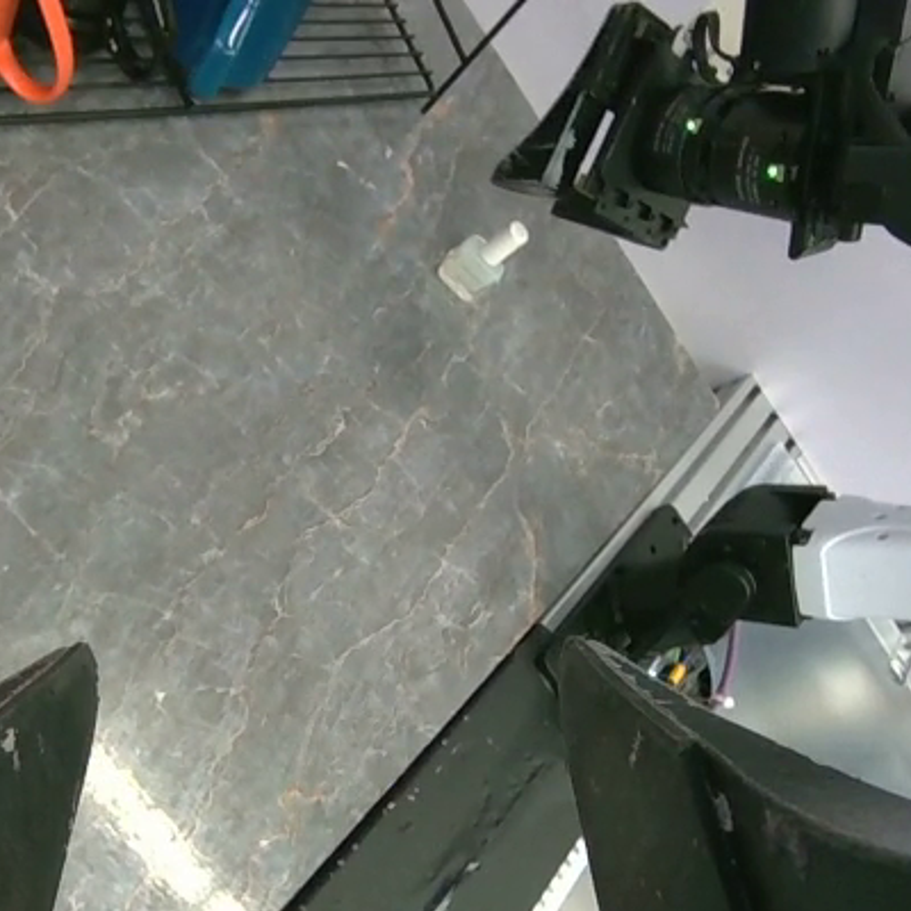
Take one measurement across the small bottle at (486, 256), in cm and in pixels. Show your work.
Actual size: about 6.4 cm
Opposite edges: (450, 286), (524, 226)
Size in pixels = sqrt((524 - 450)^2 + (286 - 226)^2) = 95 px
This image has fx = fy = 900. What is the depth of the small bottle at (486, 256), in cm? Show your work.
Depth = focal length * actual size / size in pixels = 900 * 6.4 / 95 = 60.6 cm
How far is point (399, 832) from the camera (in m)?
0.498
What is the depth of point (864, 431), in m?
0.775
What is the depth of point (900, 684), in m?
0.814
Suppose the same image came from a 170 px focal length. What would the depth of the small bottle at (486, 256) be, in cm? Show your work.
Depth = focal length * actual size / size in pixels = 170 * 6.4 / 95 = 11.5 cm
